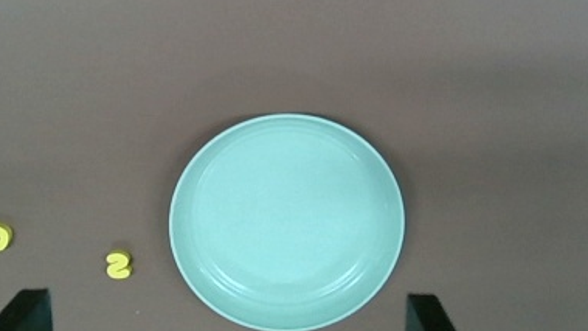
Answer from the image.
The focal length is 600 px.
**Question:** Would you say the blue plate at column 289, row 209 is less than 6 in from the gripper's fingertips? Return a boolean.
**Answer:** False

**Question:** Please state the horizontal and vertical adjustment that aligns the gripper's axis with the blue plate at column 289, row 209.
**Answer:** Right by 1.1 in and down by 3.4 in

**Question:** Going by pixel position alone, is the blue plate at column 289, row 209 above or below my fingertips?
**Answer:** Above

